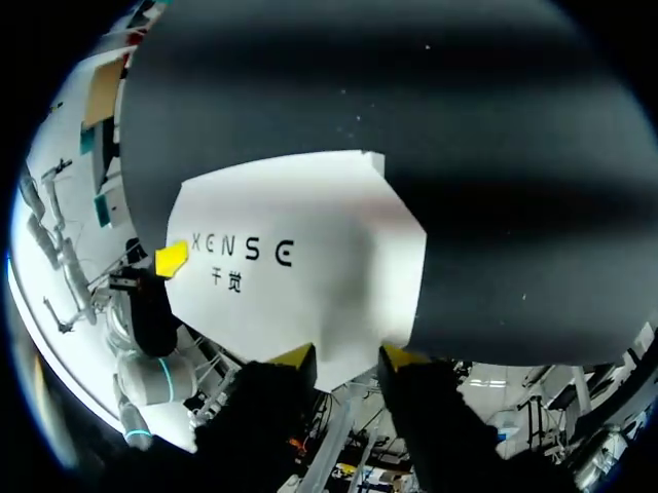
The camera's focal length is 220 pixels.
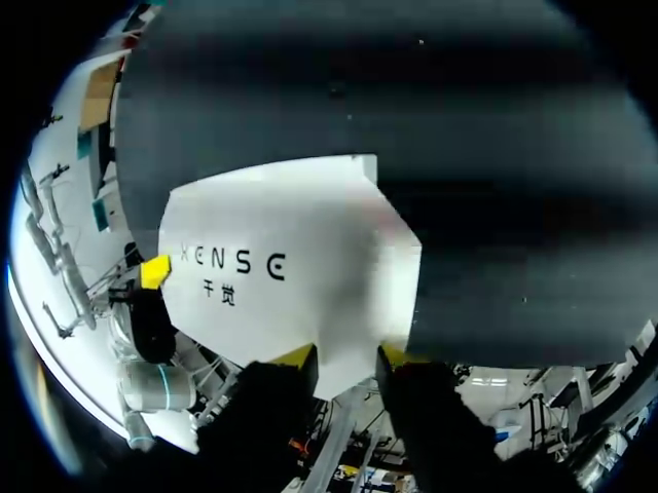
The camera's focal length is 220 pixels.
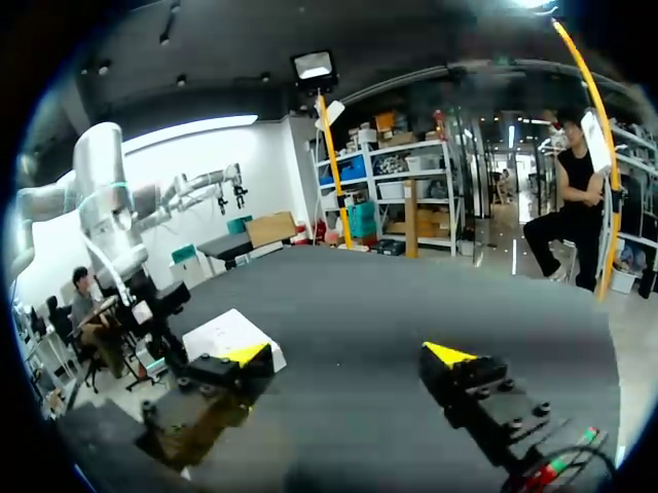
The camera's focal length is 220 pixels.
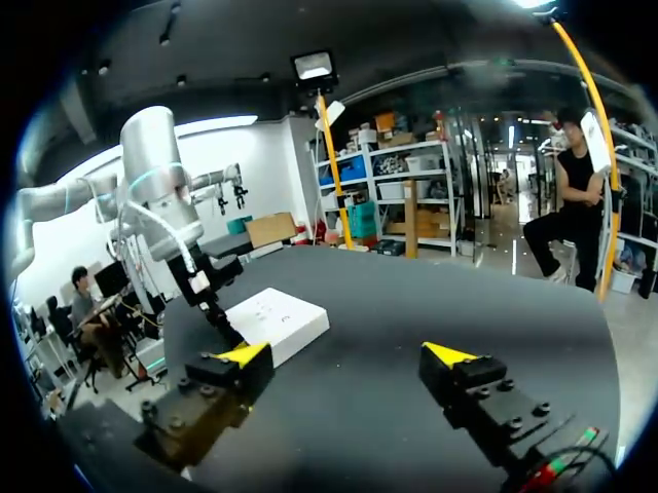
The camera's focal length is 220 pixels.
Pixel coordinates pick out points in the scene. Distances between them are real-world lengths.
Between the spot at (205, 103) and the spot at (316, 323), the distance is 3.66 metres.
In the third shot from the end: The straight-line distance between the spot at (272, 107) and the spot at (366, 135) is 0.08 metres.
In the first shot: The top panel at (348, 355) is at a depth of 0.13 metres.
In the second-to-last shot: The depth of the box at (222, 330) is 0.35 metres.
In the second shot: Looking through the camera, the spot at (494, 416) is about 1.38 metres away.
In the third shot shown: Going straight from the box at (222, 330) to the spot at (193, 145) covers 3.42 metres.
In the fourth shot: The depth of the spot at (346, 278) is 0.59 metres.
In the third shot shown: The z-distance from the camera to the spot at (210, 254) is 1.42 metres.
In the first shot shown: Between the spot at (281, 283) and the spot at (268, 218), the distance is 0.04 metres.
